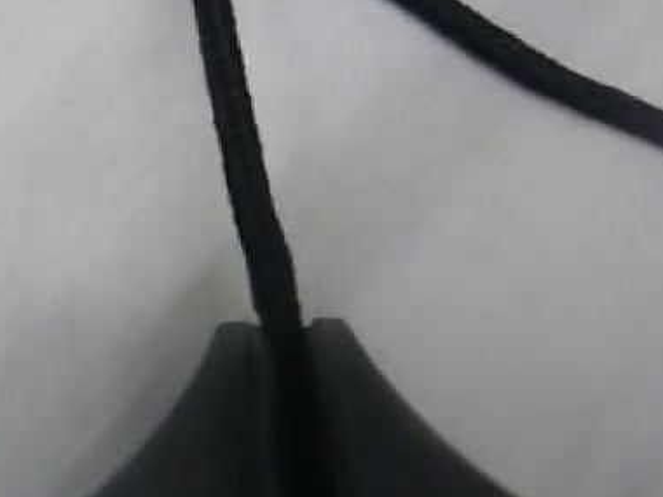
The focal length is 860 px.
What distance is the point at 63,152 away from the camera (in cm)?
15.5

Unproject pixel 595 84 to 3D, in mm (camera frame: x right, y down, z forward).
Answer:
(50, -31, 165)

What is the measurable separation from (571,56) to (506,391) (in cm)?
6.5

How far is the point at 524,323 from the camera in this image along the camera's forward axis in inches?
6.59

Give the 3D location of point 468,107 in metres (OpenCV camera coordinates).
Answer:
(0.026, -0.027, 0.163)

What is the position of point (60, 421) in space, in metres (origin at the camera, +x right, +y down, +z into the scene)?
(-0.050, 0.032, 0.158)

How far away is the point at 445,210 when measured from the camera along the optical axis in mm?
164

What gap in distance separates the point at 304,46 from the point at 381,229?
3.7 cm

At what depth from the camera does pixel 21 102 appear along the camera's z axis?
0.503ft

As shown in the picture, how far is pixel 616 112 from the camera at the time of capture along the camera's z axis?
16.6 centimetres

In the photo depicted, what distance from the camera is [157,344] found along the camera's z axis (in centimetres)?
15.9

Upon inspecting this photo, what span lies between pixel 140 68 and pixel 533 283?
8.4 centimetres

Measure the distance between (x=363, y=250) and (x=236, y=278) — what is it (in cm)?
2.5

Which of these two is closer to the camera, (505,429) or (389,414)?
(389,414)

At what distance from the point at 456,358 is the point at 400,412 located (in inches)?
2.98

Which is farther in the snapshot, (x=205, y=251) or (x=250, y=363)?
(x=205, y=251)

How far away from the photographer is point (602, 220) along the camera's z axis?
6.61 inches

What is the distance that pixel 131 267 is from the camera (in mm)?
158

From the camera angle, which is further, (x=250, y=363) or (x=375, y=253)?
(x=375, y=253)

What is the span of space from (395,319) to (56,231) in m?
0.065

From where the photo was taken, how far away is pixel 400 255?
0.537 feet
